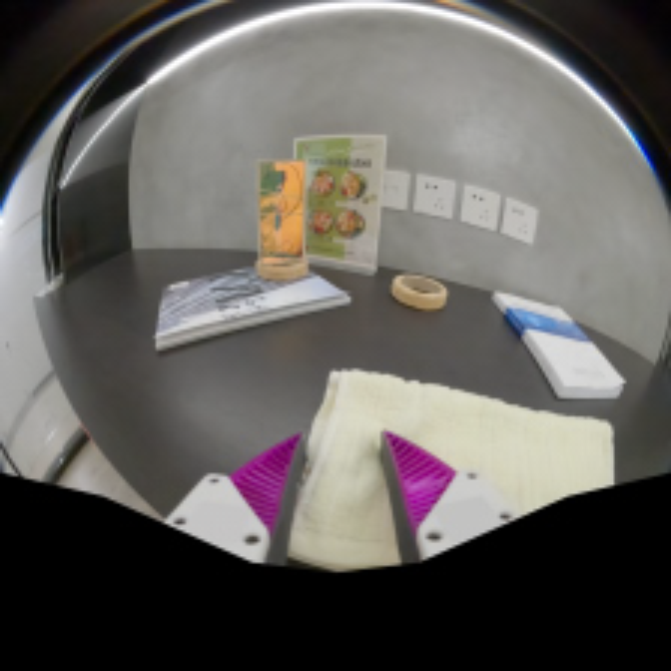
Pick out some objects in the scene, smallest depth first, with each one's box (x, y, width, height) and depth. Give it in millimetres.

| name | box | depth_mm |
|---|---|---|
| cream cloth towel | [291, 371, 323, 198] | 128 |
| gray white book | [156, 267, 194, 83] | 375 |
| beige tape roll | [392, 276, 57, 36] | 413 |
| white wall socket | [500, 198, 39, 48] | 427 |
| white wall socket | [461, 186, 39, 45] | 452 |
| beige tape roll | [255, 261, 54, 21] | 462 |
| green white menu sign | [294, 135, 92, 138] | 474 |
| white wall socket | [413, 174, 42, 45] | 479 |
| white wall socket | [383, 171, 27, 39] | 491 |

